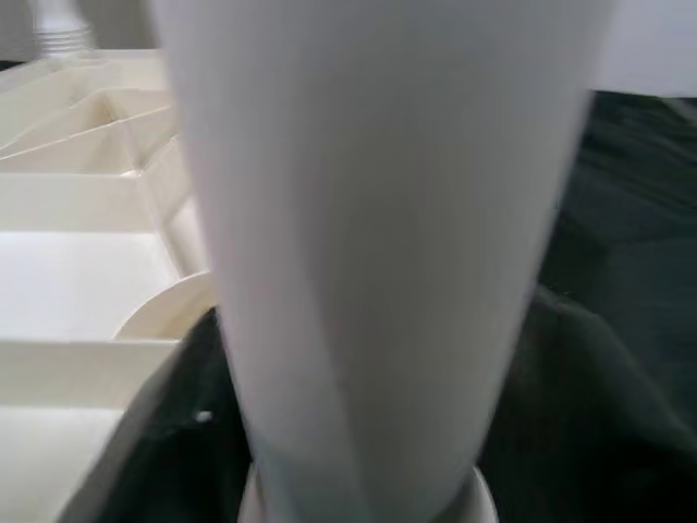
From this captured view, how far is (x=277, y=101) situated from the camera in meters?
0.049

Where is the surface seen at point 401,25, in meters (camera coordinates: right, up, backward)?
(0.005, 0.023, -0.043)

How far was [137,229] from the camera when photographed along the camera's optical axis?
0.839ft

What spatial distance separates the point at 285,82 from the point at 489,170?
0.082 ft

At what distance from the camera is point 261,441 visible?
60 mm

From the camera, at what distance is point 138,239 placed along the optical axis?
248mm

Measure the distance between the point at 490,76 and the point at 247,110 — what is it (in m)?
0.027

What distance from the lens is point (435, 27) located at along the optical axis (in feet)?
0.142

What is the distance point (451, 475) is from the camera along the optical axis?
0.200 ft

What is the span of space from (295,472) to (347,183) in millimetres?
40

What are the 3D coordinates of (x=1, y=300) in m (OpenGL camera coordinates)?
(-0.166, -0.021, -0.211)

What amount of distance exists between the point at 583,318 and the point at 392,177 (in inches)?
1.49

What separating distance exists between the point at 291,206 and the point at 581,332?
0.045 m

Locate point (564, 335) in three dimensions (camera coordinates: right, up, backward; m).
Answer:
(0.031, -0.011, -0.063)

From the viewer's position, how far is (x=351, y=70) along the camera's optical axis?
4.6cm

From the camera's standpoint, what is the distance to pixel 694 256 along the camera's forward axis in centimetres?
25.8

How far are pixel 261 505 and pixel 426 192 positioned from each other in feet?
0.168

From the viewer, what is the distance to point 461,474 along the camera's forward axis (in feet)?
0.203
